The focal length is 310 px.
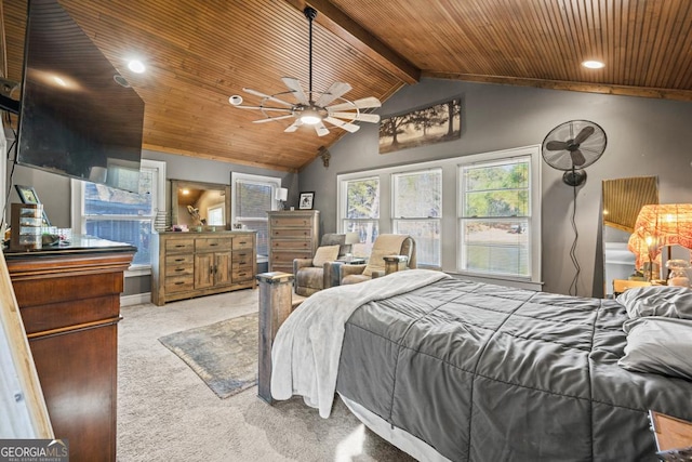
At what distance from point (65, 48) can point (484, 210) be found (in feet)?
13.8

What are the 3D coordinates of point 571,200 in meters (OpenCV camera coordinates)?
(2.53, -0.34, 3.46)

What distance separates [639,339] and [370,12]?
10.7 ft

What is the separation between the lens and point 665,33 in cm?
206

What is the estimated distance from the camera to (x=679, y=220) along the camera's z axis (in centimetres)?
246

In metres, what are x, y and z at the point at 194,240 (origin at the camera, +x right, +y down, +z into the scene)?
(-2.34, 0.15, 4.73)

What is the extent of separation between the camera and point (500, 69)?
3609mm

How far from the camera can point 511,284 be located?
3.88 m

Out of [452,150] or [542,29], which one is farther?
[452,150]

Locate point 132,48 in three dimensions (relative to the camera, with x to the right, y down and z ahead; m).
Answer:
(-2.24, -1.92, 3.22)

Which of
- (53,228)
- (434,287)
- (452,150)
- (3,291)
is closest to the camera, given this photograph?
(3,291)

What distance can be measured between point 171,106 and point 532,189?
4749mm

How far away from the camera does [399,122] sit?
4922mm

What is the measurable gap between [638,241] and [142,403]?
4160mm

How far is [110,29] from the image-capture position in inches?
118

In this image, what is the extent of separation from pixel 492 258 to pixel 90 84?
4.25 meters

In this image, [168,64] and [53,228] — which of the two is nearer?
[53,228]

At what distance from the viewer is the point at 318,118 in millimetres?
2998

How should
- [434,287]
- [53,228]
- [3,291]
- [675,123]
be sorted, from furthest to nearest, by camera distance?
[675,123]
[434,287]
[53,228]
[3,291]

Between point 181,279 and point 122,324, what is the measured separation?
3.47 feet

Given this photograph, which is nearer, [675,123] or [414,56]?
[675,123]

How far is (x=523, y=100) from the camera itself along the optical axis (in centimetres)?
373

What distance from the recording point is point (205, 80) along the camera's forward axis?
3.87m
